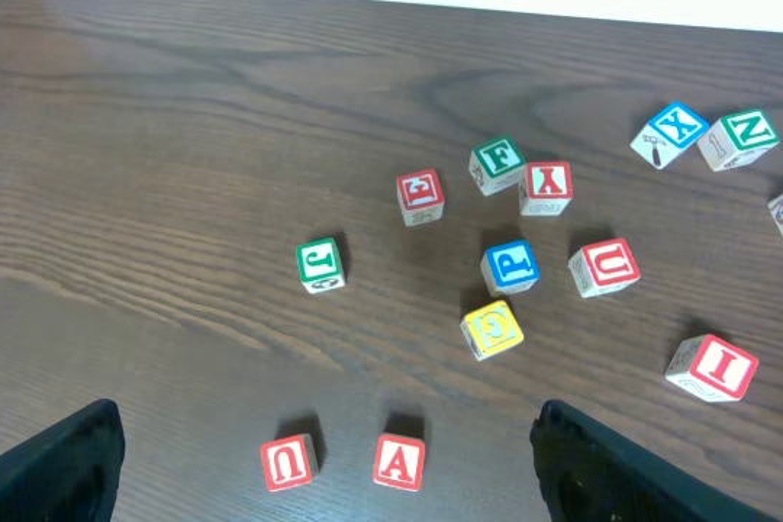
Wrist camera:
The fingertips will meet the cube at pixel [741, 137] after a gripper-frame move of 29.6 centimetres to the right, 0.6 centimetres up and 26.5 centimetres forward.
The fingertips would draw level with the picture block at pixel [422, 200] after a forward move of 26.8 centimetres.
The side of the gripper that the picture block at pixel [422, 200] is on is the right.
